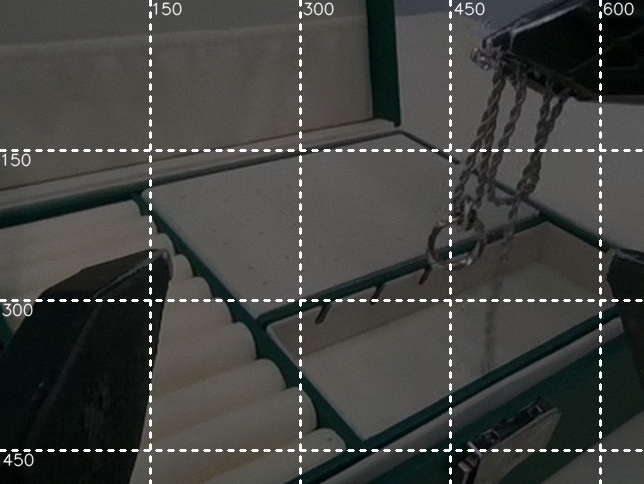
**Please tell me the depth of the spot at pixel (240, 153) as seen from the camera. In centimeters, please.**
29.2

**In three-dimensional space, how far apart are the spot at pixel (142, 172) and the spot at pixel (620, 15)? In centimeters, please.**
18.6

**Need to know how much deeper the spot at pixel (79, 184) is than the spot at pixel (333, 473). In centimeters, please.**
10.8

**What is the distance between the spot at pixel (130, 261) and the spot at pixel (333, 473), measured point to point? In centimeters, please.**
8.3

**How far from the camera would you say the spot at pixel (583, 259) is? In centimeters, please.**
25.5

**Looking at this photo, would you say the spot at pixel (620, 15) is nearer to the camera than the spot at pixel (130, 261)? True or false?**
False

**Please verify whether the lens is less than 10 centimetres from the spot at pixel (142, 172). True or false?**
False

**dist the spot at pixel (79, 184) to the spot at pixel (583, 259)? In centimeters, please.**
20.8

